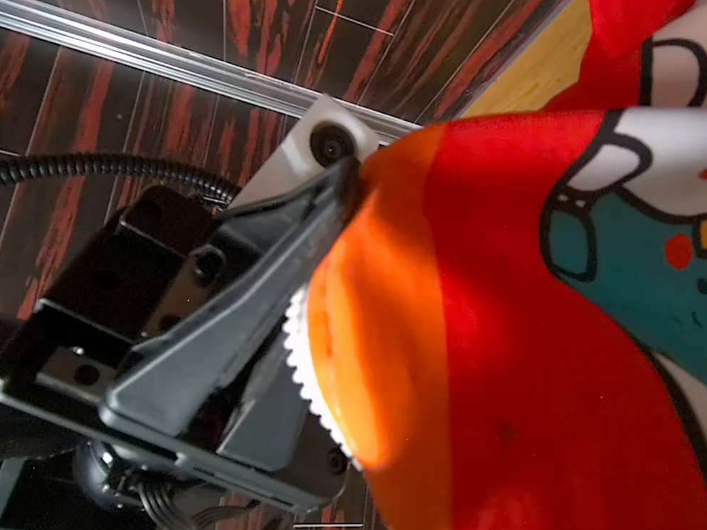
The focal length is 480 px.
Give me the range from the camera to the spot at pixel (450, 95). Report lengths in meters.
0.791 m
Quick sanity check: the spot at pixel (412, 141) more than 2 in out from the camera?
yes
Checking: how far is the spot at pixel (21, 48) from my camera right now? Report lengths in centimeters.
80.9 cm
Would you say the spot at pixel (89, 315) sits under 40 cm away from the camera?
yes
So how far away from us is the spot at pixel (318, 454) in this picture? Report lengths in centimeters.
15.0 cm
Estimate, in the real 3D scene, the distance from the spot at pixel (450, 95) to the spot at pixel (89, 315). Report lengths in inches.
29.1 in
